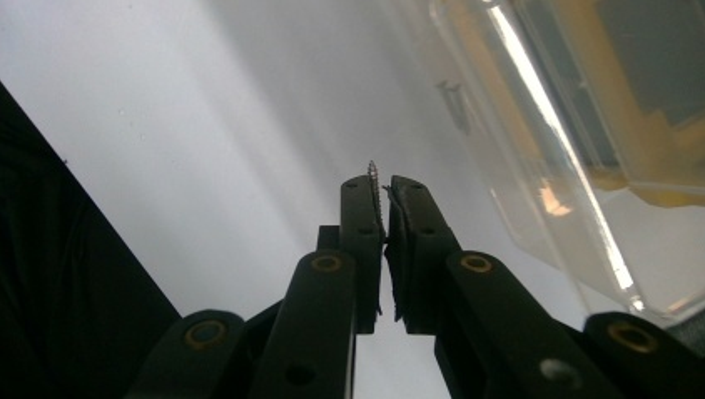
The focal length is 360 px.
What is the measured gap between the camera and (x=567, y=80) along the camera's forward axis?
0.622 ft

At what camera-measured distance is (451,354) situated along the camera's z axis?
72 millimetres

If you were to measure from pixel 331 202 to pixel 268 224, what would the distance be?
0.053 metres

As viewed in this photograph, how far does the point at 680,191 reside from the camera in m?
0.168

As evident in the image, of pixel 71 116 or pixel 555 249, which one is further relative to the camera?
pixel 555 249

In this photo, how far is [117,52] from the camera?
0.260 metres

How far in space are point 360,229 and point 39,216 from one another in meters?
0.390

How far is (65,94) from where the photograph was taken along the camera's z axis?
0.260 metres

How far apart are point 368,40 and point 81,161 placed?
0.233m

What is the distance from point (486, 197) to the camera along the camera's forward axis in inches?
11.92

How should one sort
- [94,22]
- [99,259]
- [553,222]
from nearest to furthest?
1. [94,22]
2. [553,222]
3. [99,259]

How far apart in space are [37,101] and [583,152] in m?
0.372

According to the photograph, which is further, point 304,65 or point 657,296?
point 657,296

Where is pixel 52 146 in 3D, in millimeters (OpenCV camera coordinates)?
(-220, -39, 264)

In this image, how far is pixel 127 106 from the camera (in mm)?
266

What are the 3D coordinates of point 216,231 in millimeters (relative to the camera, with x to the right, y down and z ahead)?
(-106, 25, 283)

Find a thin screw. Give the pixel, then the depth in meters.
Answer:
(375, 192), 0.115 meters

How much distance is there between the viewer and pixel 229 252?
286mm
